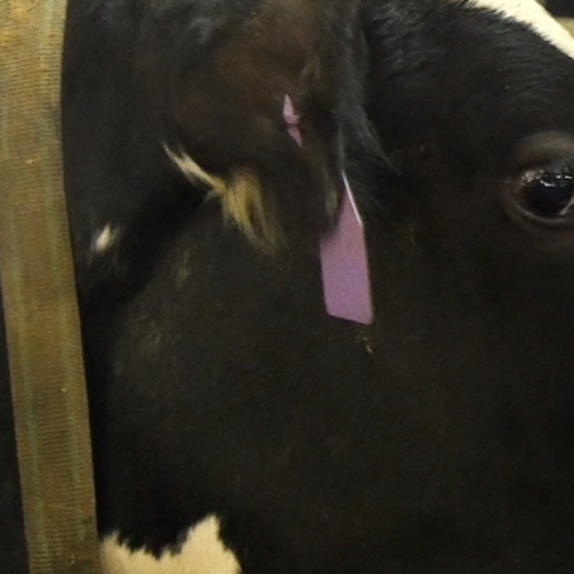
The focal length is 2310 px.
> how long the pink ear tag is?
7.0 cm or so.
